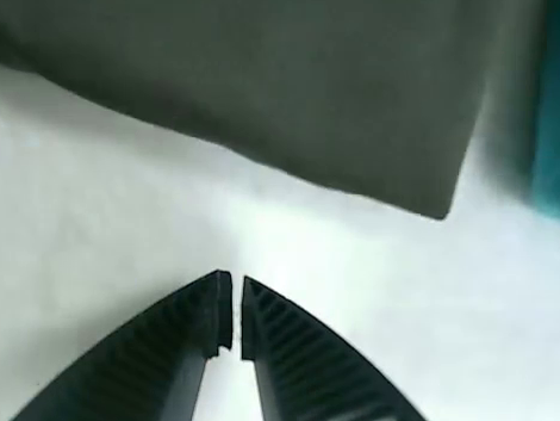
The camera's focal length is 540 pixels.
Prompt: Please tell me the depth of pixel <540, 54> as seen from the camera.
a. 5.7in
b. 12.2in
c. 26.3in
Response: a

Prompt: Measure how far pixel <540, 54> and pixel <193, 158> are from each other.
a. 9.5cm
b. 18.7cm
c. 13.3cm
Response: a

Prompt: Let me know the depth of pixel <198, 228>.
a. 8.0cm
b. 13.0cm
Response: b

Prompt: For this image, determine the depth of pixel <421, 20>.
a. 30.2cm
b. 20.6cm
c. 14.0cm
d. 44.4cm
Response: c

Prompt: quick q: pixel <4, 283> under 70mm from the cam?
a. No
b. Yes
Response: a

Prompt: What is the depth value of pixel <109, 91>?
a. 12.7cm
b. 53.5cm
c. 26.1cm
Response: a

